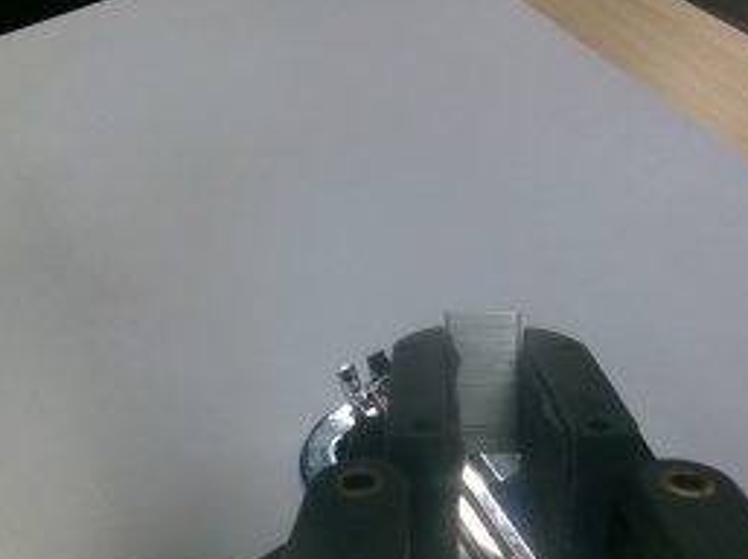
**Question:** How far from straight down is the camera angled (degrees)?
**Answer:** ~41 degrees

